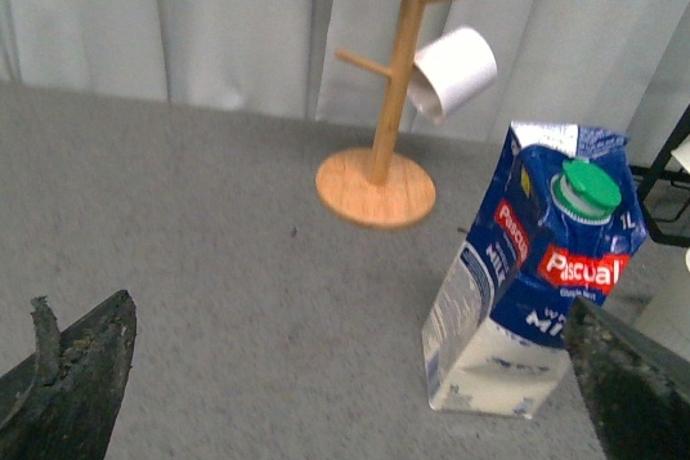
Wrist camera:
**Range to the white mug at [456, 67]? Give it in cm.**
46.6

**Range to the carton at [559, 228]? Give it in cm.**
25.1

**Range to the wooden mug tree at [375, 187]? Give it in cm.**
55.4

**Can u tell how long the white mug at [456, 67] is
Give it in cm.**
9.3

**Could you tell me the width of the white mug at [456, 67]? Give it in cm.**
6.3

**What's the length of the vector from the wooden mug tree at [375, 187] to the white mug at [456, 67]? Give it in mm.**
150

